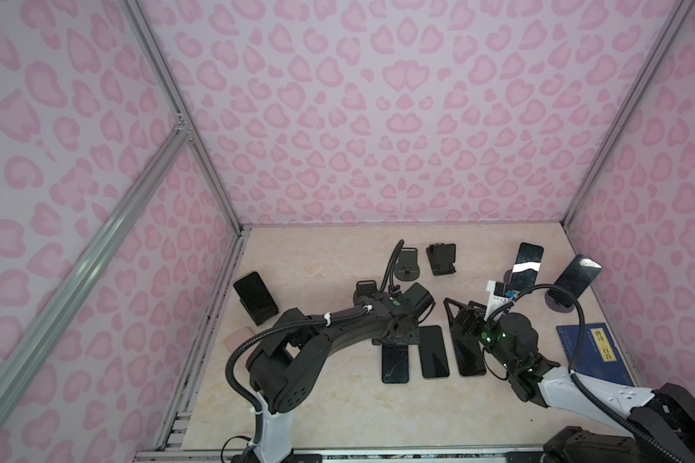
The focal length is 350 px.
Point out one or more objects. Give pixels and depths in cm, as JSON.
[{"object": "black phone", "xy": [433, 349], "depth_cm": 92.9}, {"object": "black phone", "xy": [527, 263], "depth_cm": 102.7}, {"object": "black phone left side", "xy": [254, 298], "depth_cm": 92.3}, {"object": "round stand", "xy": [554, 304], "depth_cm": 102.6}, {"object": "black phone", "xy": [577, 276], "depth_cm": 94.2}]
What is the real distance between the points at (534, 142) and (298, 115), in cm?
69.0
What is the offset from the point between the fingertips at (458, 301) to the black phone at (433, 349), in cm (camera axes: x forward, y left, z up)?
7.3, 5.1, -14.0
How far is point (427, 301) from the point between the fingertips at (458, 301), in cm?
13.1
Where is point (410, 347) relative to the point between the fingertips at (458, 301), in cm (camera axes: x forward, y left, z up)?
6.3, 11.4, -13.3
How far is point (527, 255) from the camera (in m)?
1.023
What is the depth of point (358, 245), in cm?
117.7
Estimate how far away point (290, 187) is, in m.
1.135
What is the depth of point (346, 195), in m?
1.171
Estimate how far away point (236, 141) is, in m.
1.011
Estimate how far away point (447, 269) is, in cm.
108.4
